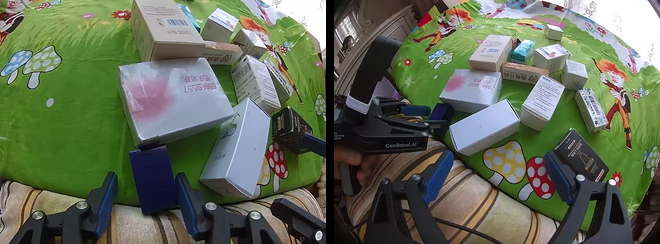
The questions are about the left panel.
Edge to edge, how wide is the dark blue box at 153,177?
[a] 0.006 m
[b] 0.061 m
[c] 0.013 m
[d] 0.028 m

d

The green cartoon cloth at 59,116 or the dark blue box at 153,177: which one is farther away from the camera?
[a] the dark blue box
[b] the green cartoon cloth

b

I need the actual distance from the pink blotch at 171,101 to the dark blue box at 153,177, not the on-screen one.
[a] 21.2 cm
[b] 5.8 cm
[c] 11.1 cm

b

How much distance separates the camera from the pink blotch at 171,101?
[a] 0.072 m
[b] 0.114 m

b

